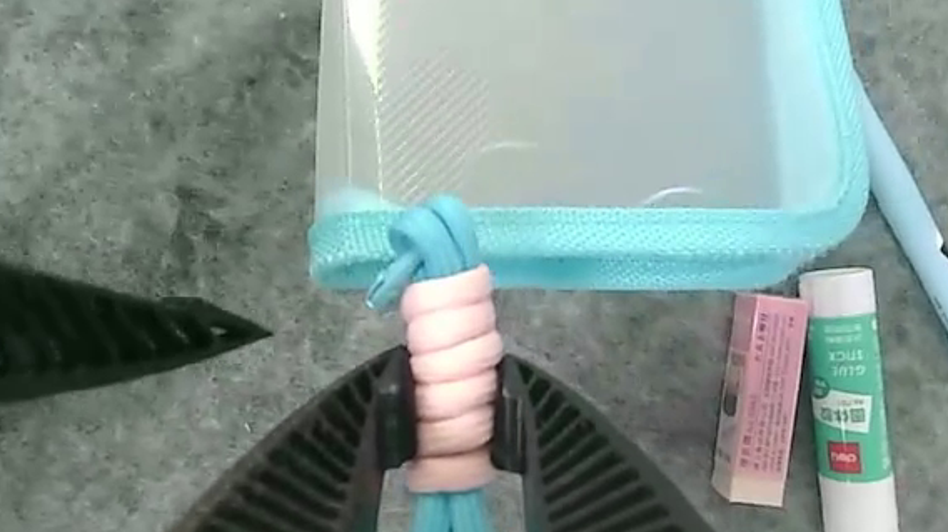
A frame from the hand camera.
In this image, the depth of the pouch is roughly 22 cm.
The estimated distance from the glue stick at (850, 407) to the light blue pen at (942, 274) is 5 cm.
The estimated length of the pink eraser is 6 cm.
